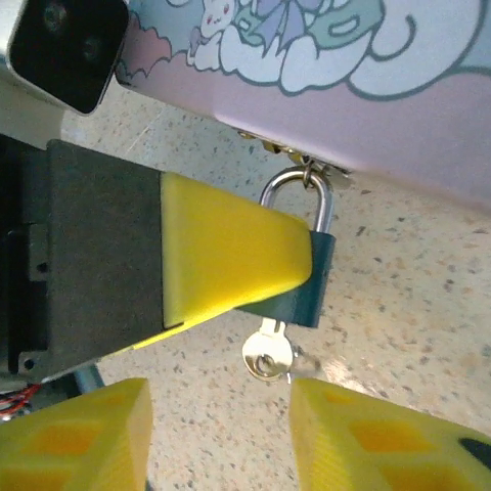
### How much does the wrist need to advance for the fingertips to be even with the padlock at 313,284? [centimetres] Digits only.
1.7

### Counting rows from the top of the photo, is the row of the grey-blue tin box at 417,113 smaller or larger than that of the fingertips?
smaller

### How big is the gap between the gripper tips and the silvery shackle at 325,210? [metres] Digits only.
0.053

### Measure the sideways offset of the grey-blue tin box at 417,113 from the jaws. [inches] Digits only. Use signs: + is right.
1.2

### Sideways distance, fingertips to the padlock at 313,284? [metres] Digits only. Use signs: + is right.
0.023

